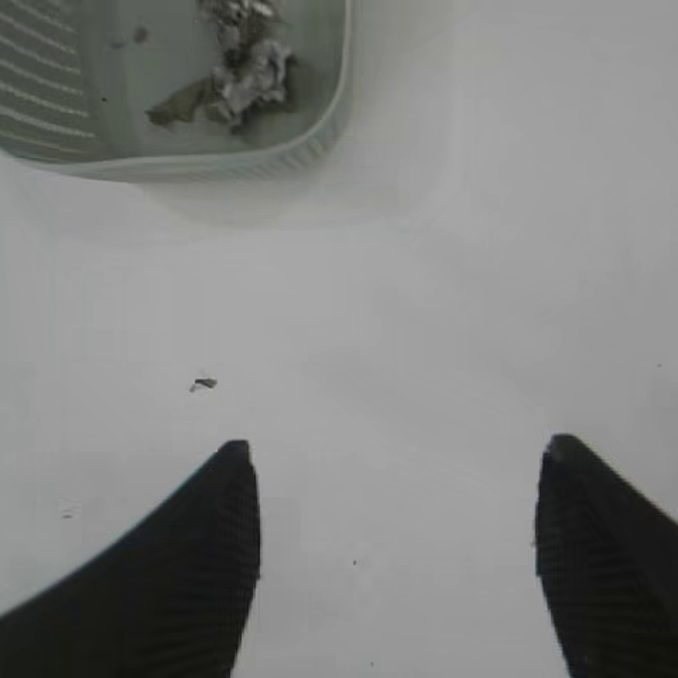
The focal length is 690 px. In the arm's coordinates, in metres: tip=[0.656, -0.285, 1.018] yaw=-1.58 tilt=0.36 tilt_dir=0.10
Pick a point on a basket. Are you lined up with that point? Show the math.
Basket: pixel (61, 78)
Spot straight below the gripper: (404, 328)
Offset right in the image: about -0.160 m
Offset up in the image: about 0.121 m
Image right, in the arm's axes = (cos(yaw), sin(yaw)) = (cos(-1.58), sin(-1.58)) = (-0.009, -1.000)
Image up, in the arm's axes = (-sin(yaw), cos(yaw)) = (1.000, -0.009)
Move = offset right * image right + offset up * image up = -0.160 * (-0.009, -1.000) + 0.121 * (1.000, -0.009) = (0.122, 0.159) m
Target = tip + move = (0.656, -0.285) + (0.122, 0.159) = (0.778, -0.126) m
Distance to move = sqrt(0.122^2 + 0.159^2) = 0.200 m
Lined up (within 0.02 m)? 0.200 >= 0.02, so no
